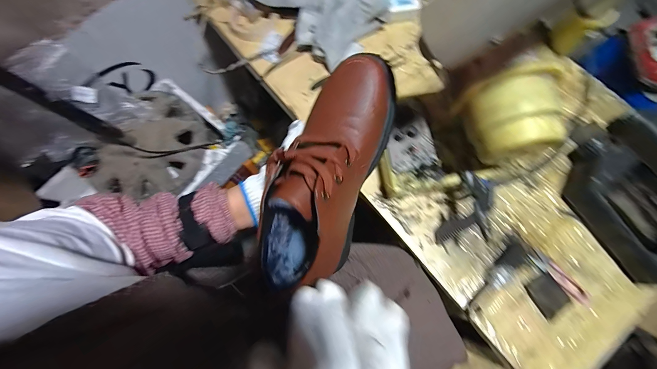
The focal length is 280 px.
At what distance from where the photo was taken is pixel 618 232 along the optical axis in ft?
1.429

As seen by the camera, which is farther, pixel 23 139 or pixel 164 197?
pixel 23 139

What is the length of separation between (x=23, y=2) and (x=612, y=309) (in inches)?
43.83

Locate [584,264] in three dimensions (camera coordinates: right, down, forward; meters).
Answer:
(0.417, 0.131, 0.462)

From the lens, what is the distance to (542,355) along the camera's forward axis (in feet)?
1.365

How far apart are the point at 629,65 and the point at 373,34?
0.708m

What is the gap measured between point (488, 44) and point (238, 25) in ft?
1.772

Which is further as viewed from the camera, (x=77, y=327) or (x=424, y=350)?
(x=424, y=350)

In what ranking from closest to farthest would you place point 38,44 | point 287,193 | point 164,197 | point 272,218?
point 287,193
point 272,218
point 164,197
point 38,44

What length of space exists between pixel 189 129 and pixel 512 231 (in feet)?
2.307

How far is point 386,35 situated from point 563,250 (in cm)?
51.4

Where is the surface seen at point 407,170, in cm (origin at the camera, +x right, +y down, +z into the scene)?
(12.1, -2.2, 43.5)

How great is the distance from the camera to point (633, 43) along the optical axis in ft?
2.384

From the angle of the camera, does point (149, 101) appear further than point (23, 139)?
Yes

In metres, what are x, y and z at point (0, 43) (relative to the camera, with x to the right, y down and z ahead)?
(-0.612, -0.264, 0.530)

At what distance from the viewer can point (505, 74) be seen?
31.7 centimetres

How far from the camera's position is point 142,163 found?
644 mm

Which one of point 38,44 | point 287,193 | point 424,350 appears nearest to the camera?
point 287,193

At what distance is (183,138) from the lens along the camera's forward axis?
2.212ft

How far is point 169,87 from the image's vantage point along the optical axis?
28.75 inches

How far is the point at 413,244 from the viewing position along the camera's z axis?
1.547ft

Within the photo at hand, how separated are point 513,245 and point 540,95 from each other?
267mm

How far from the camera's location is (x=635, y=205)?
474 mm
